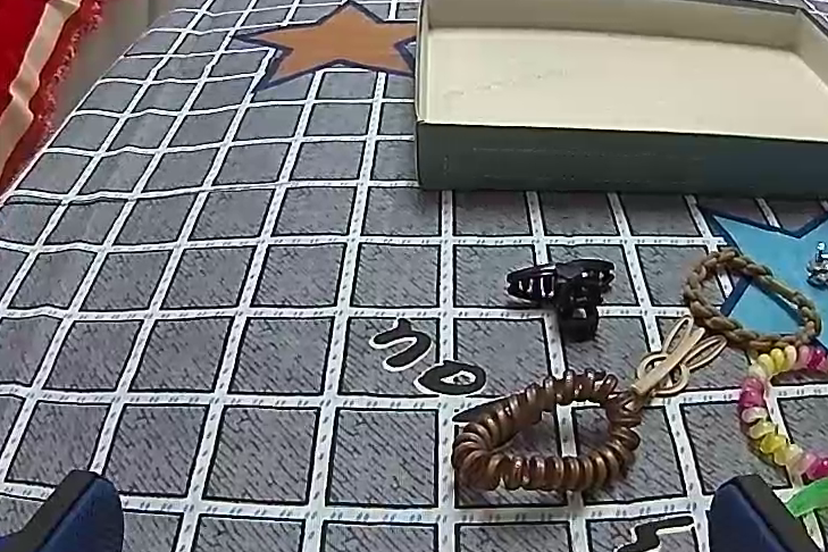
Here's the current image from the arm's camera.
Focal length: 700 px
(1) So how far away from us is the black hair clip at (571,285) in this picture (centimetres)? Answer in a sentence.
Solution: Measured from the camera, the black hair clip at (571,285) is 25.3cm away.
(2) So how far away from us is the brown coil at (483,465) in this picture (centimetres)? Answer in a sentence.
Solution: Measured from the camera, the brown coil at (483,465) is 19.8cm away.
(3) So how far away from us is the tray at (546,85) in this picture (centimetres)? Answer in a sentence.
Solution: Measured from the camera, the tray at (546,85) is 39.9cm away.
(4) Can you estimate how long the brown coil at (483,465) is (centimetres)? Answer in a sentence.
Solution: Along its longest axis, the brown coil at (483,465) measures 5.6cm.
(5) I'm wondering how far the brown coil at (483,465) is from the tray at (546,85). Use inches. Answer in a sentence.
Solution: A string stretched from the tray at (546,85) to the brown coil at (483,465) would measure 10.6in.
